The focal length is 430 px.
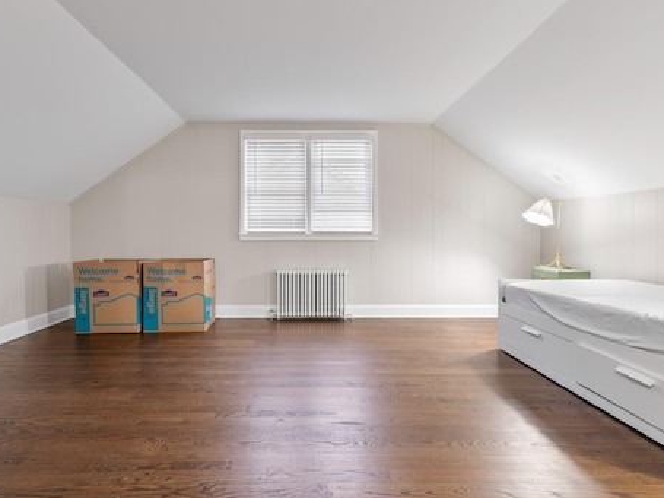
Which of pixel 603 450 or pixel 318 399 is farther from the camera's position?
pixel 318 399

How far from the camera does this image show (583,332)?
9.12 ft

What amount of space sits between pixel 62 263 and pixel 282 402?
370 centimetres

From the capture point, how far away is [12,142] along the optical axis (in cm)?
327

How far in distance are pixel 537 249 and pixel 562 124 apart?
213cm

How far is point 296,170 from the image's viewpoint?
518 centimetres

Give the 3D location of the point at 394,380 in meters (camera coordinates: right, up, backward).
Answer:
(0.43, -0.91, -3.05)

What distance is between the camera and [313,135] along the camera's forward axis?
16.9 feet

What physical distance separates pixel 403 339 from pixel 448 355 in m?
0.61

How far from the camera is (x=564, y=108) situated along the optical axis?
3.40m

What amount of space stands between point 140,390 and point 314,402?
115 centimetres

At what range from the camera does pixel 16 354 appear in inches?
140

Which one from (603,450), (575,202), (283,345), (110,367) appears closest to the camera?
(603,450)

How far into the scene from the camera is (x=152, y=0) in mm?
2423

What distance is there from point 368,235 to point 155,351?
8.82 feet

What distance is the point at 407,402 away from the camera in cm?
267

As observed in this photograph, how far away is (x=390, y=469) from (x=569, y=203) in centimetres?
404

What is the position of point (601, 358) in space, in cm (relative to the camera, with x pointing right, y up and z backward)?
(154, -62, -259)

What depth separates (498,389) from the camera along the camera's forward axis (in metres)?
2.92

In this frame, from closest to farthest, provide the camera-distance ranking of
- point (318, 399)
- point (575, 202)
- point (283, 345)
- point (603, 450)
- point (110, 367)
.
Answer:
point (603, 450) → point (318, 399) → point (110, 367) → point (283, 345) → point (575, 202)

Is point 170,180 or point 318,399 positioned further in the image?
point 170,180

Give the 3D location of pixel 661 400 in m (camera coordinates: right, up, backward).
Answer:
(1.56, -0.72, -2.17)

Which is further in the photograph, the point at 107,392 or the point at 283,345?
the point at 283,345
